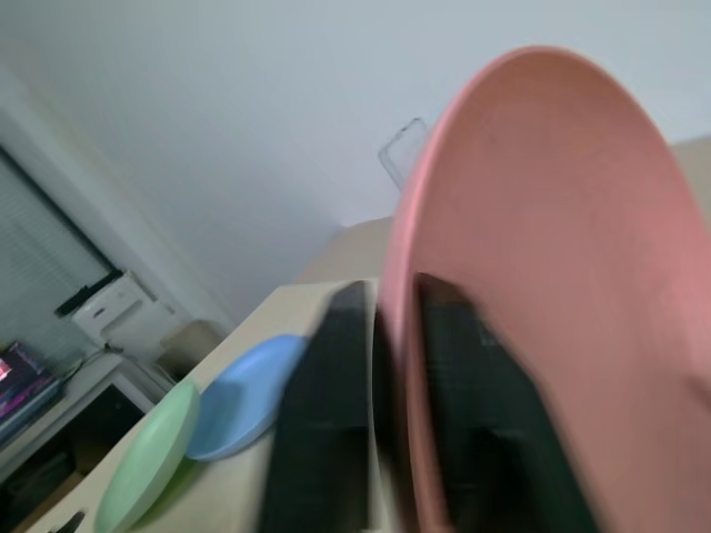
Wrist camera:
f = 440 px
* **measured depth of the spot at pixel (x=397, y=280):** 3.2 inches
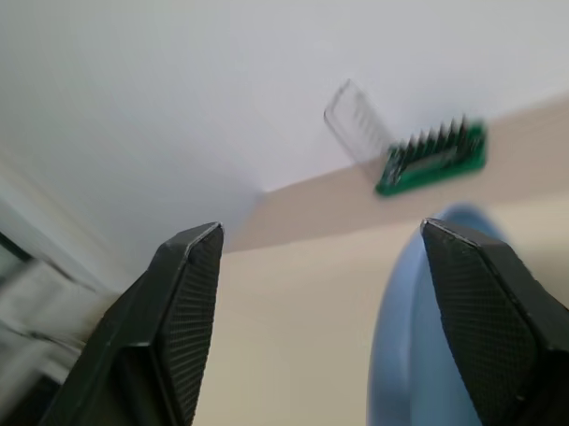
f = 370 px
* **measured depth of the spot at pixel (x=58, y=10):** 30.0 inches
